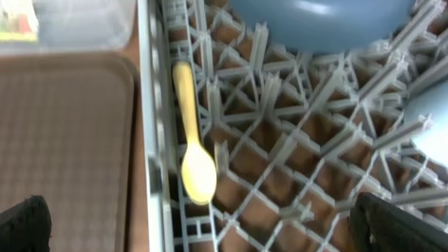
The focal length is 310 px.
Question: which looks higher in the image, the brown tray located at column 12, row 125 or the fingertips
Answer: the brown tray located at column 12, row 125

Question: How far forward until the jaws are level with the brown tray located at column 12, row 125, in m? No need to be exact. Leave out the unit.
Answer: 0.25

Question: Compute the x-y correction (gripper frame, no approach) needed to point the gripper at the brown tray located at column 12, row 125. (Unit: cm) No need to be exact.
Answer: 22 left; 10 down

